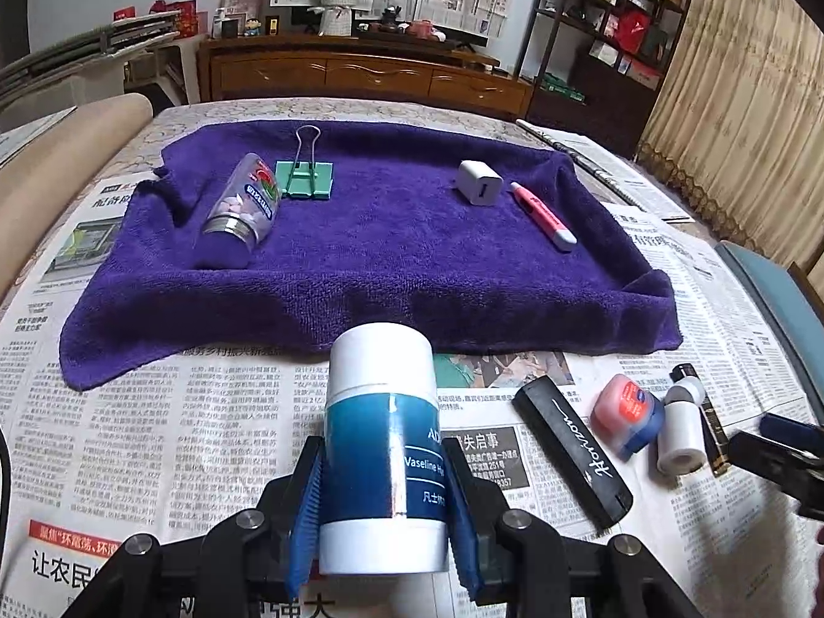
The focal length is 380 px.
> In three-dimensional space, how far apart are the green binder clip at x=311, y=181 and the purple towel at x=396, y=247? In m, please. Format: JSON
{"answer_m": 0.083}
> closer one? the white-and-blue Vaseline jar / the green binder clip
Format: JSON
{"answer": "white-and-blue Vaseline jar"}
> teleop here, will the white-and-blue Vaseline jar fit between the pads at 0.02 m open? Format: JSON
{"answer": false}
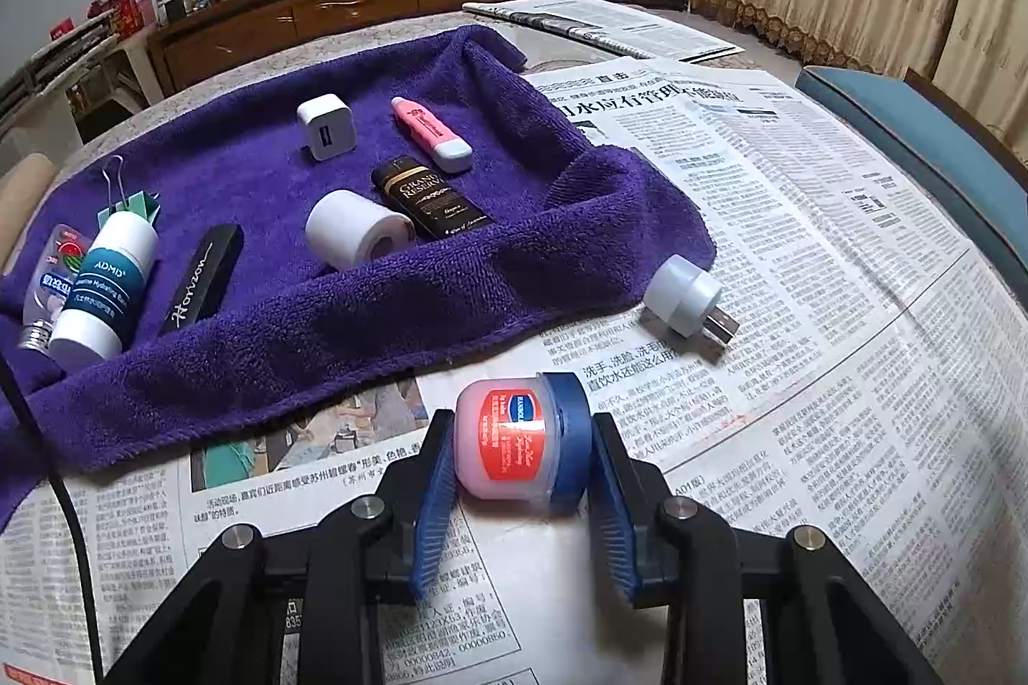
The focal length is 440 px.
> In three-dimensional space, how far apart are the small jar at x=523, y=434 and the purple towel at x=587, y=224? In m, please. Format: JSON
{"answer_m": 0.067}
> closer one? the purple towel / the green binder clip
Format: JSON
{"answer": "purple towel"}
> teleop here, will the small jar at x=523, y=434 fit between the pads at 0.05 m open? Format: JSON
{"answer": true}
